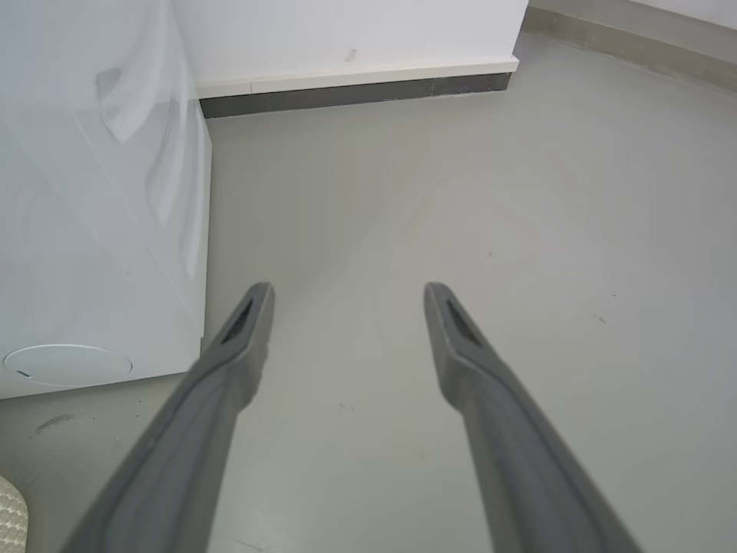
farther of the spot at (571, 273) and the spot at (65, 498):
The spot at (571, 273)
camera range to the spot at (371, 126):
81.7 centimetres
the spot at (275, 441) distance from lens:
43.9 centimetres
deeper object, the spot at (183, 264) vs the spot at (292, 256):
The spot at (292, 256)
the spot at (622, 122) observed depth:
85.7 centimetres
